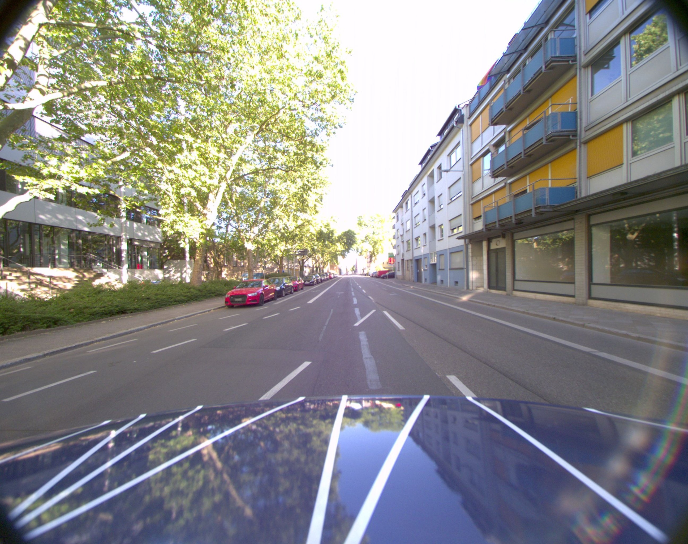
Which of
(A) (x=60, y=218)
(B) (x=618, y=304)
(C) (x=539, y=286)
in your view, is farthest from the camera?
(A) (x=60, y=218)

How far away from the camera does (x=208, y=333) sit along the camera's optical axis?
7.33 meters

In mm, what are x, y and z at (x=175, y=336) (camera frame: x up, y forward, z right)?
(-1827, 7166, -5028)

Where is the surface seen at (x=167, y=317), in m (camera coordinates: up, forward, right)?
(-1.79, 10.07, -7.44)

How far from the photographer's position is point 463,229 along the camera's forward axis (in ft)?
59.0

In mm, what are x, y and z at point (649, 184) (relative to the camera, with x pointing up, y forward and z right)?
(2295, 6146, 7737)

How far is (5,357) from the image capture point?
17.7 ft

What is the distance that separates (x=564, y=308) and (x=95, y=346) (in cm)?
1521

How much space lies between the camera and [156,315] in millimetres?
10444

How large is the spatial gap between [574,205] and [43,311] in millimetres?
18072

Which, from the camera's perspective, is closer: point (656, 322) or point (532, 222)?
point (656, 322)

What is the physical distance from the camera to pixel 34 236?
55.0 ft

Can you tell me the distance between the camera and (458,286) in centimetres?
1941

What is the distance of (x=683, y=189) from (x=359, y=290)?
17.4 m

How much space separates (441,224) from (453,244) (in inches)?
132

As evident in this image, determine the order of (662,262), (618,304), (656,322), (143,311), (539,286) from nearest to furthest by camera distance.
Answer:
1. (656,322)
2. (618,304)
3. (143,311)
4. (539,286)
5. (662,262)

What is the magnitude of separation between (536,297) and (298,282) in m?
17.6

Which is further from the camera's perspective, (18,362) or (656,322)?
(656,322)

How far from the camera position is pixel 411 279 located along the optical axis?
34.6m

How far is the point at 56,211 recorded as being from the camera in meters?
17.9

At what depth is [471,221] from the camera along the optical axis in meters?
17.0

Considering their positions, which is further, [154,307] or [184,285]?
[184,285]

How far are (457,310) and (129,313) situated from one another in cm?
1344
